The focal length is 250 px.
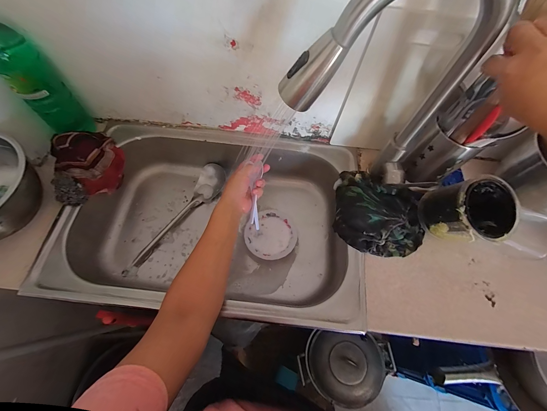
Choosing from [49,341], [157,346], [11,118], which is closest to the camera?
[157,346]

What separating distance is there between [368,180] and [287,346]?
923mm

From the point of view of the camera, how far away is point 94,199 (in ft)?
1.74

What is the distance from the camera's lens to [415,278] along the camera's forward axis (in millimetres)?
469

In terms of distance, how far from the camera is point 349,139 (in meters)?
0.58

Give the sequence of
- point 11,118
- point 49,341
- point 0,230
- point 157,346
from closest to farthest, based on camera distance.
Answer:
point 157,346 < point 0,230 < point 11,118 < point 49,341

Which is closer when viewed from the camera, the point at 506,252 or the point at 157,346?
the point at 157,346

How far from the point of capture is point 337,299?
44.6 cm

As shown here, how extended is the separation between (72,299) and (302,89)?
52.2 cm

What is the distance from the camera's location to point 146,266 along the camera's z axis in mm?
578

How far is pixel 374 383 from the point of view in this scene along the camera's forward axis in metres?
0.96

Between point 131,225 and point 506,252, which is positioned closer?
point 506,252

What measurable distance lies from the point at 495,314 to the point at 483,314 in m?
0.02

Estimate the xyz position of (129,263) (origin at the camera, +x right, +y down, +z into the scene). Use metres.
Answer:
(-0.338, 0.135, 0.577)

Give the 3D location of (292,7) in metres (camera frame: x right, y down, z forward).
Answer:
(0.028, -0.289, 0.360)

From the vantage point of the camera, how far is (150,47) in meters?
0.44

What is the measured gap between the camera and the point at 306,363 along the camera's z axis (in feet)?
3.32

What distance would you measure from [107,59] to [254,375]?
125.1 cm

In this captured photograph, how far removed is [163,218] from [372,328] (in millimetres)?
530

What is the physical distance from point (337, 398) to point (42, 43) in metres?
1.32

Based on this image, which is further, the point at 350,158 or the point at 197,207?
the point at 197,207

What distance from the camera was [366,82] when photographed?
0.45 m

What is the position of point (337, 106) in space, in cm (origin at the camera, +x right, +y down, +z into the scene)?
(13.0, -20.1, 50.1)
